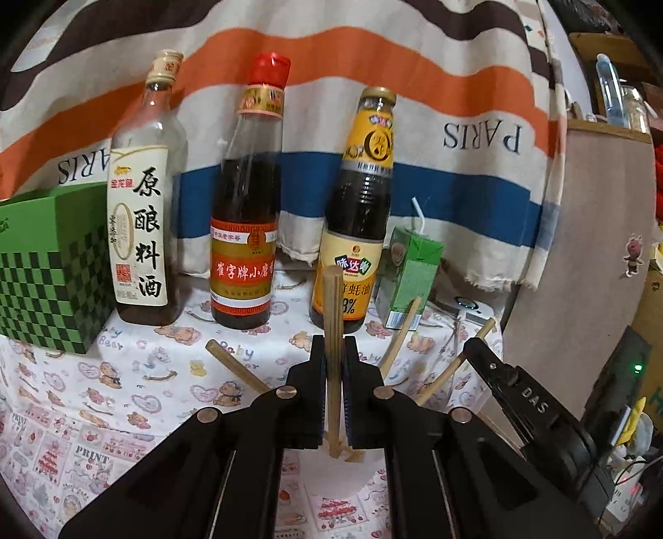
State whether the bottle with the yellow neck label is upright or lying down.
Standing upright

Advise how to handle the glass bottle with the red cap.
Grip it firmly around the body and keep it upright so it doesn't slip or tip over.

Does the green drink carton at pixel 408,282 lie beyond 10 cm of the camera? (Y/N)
Y

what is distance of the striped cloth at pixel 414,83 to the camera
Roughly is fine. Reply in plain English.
The striped cloth at pixel 414,83 appears at a camera distance of 21 cm.

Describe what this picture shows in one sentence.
A black robot gripper reaches toward wooden sticks in a pale cup, with three sauce bottles, a green box and a small green carton behind it on a patterned cloth, in front of a striped curtain.

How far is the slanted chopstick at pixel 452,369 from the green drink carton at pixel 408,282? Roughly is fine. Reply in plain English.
The direct distance between the slanted chopstick at pixel 452,369 and the green drink carton at pixel 408,282 works out to 10 cm.

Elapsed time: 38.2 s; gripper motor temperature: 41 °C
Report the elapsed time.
The elapsed time is 38.2 s.

